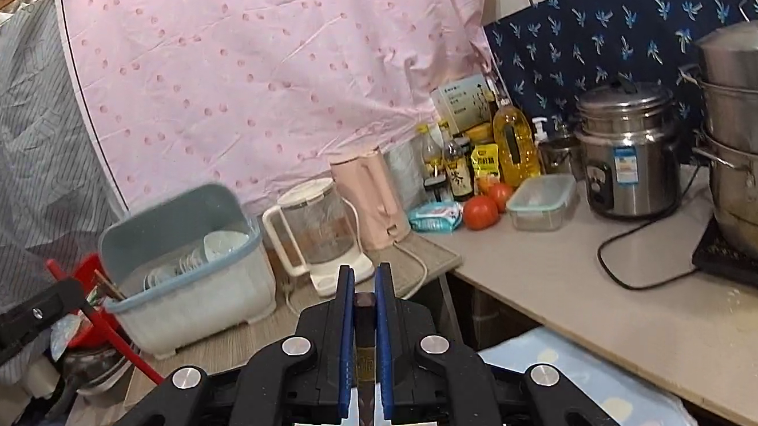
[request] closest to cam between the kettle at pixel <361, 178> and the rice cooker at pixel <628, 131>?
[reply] the rice cooker
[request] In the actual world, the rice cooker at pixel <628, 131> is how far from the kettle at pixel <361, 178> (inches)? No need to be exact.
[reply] 24 inches
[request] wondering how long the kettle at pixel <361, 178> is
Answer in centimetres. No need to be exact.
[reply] 24 centimetres
